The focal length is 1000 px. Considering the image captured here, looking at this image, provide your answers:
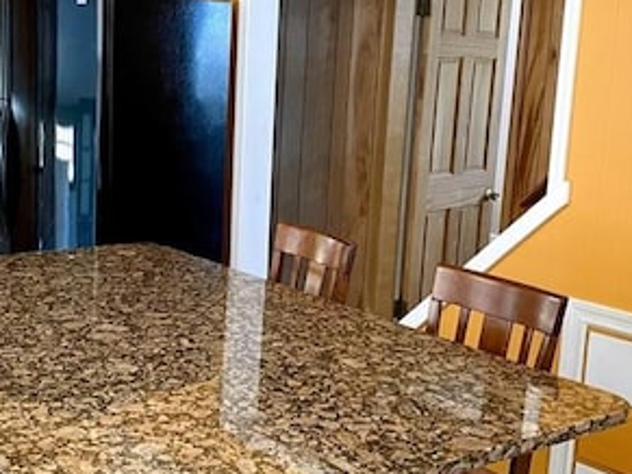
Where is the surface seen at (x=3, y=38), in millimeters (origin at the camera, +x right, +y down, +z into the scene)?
(-1266, -806, 3963)

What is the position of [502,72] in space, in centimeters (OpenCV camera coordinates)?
(94, -83, 523)

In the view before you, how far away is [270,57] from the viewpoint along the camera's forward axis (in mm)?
4456

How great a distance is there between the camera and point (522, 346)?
2348mm

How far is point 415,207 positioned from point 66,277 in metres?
2.52

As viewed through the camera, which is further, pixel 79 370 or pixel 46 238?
pixel 46 238

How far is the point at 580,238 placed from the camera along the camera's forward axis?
3.20 meters

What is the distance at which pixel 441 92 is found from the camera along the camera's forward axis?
4.86 meters

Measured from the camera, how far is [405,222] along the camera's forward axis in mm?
4880

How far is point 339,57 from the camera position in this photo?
4.84 m

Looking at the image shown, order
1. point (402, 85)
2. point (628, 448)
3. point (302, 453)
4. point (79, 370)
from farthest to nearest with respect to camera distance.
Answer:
1. point (402, 85)
2. point (628, 448)
3. point (79, 370)
4. point (302, 453)

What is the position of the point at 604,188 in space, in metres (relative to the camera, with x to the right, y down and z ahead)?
(0.86, -0.15, 3.13)

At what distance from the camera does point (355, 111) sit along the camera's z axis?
4798 mm

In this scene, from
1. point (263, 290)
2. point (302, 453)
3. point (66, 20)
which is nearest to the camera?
point (302, 453)

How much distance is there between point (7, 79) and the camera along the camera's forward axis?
13.0 feet

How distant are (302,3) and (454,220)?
4.28 ft

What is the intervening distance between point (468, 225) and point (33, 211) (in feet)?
7.34

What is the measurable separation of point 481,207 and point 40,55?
7.94 ft

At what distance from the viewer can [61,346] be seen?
6.56ft

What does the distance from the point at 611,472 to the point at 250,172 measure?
2041 millimetres

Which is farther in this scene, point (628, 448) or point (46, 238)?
point (46, 238)

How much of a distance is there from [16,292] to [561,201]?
1719 mm

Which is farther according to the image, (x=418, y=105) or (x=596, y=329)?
(x=418, y=105)
